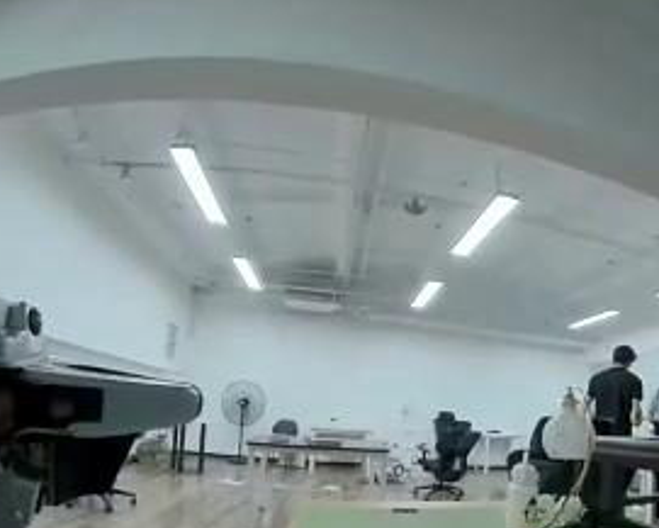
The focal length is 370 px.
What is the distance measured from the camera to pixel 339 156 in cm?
361.5

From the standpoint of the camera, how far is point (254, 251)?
5.842m

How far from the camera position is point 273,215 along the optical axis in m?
4.870

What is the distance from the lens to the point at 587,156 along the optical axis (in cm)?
137.1

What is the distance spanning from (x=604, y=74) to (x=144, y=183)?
4272 mm

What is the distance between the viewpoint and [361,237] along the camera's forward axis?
501.1cm

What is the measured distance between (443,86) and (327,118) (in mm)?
1996

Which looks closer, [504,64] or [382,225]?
[504,64]

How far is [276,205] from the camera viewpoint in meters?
4.627

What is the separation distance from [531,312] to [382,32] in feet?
18.425

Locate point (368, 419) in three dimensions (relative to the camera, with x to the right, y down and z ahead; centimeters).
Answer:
(55.0, 245.9, 549.7)

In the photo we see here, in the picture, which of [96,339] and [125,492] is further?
[96,339]

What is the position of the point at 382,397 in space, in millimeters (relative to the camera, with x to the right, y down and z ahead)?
(806, 2128, 5594)

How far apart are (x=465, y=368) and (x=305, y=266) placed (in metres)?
3.147

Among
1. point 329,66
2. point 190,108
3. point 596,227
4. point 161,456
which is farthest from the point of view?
point 161,456

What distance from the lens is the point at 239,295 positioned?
656.3 centimetres

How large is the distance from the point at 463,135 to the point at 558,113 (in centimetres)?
39.3

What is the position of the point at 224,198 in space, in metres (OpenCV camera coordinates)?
(-1.234, -0.786, 4.564)

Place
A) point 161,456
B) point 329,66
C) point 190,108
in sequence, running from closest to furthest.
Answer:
point 329,66, point 190,108, point 161,456

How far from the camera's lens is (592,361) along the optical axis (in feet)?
17.210

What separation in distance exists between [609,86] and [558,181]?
2199 millimetres

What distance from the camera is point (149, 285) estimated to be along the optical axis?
5.430m

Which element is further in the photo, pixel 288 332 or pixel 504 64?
pixel 288 332
